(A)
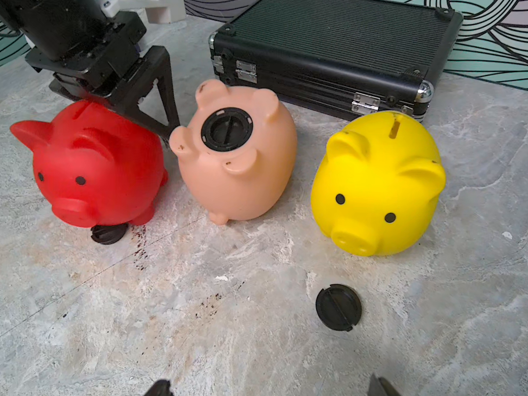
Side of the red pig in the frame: left.
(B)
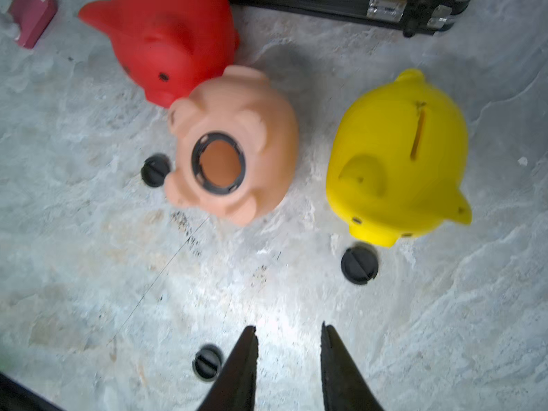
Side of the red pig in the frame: left.
